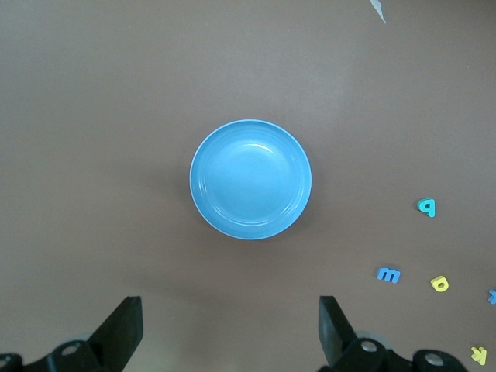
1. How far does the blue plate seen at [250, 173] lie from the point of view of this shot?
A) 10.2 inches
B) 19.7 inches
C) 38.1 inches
B)
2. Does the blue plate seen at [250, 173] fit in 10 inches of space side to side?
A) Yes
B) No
A)
